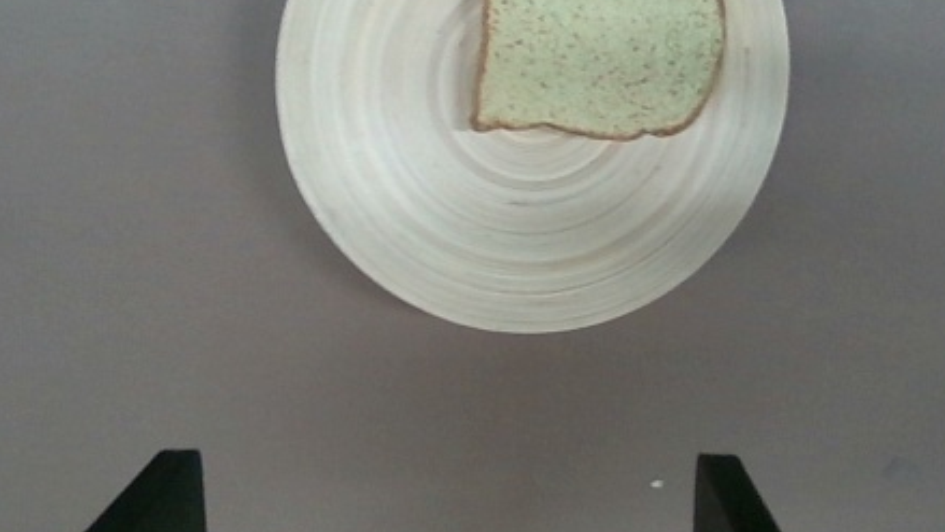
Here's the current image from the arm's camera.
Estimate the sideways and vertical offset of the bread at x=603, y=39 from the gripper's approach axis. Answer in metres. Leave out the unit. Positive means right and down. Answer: [0.07, -0.12]
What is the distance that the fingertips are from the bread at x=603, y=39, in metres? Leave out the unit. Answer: 0.36
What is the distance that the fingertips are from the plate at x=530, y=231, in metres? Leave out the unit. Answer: 0.37
